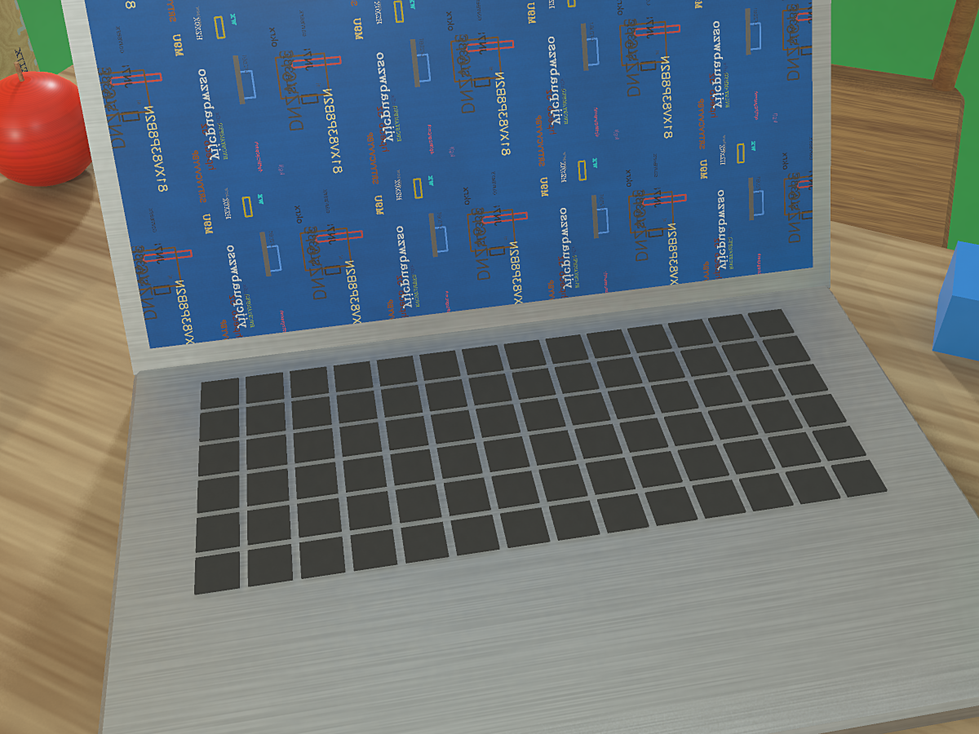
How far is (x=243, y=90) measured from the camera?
444mm

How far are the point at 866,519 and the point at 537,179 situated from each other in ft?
0.65

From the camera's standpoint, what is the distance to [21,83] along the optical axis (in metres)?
0.57

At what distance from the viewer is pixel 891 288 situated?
1.717 feet

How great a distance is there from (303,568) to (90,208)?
29.3 cm

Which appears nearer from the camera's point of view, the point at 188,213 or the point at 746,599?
the point at 746,599

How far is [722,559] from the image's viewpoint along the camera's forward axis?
39.1cm

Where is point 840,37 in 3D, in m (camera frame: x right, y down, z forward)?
(0.818, -0.767, 2.491)

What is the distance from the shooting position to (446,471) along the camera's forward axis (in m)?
0.42

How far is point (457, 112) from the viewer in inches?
18.07

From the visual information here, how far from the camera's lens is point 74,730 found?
35.8 centimetres

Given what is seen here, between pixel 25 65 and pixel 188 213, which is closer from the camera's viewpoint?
pixel 188 213

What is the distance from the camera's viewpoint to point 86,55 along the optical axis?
432 millimetres

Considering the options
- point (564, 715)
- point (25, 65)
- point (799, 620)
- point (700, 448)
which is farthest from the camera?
point (25, 65)

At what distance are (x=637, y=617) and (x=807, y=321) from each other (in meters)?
0.18

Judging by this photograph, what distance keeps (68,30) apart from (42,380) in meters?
0.15

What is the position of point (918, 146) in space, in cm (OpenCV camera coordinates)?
(51.4, -26.4, 128.2)
